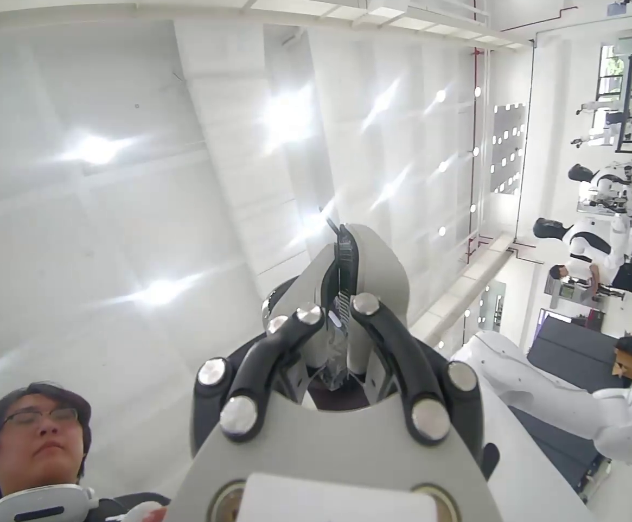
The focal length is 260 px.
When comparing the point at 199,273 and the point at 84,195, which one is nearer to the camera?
the point at 84,195

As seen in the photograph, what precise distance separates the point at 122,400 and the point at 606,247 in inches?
266.60

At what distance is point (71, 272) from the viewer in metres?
3.803

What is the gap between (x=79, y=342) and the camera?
13.160ft

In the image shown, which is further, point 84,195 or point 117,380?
point 117,380

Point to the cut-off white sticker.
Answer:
(333,508)

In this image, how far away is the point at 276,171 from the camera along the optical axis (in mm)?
4721

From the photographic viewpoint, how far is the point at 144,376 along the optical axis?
462.6 cm

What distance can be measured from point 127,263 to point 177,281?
819 mm

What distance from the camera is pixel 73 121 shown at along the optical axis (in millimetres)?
3393

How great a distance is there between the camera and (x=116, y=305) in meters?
4.211

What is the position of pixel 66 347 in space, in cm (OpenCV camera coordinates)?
(-377.9, 131.8, 392.6)

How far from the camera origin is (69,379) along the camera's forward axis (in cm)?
400.5

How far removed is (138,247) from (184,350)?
2036 millimetres

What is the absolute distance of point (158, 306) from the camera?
4529 mm

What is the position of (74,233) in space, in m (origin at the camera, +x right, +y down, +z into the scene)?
(-3.523, -0.397, 3.717)

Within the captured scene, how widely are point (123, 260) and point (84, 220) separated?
2.582 ft
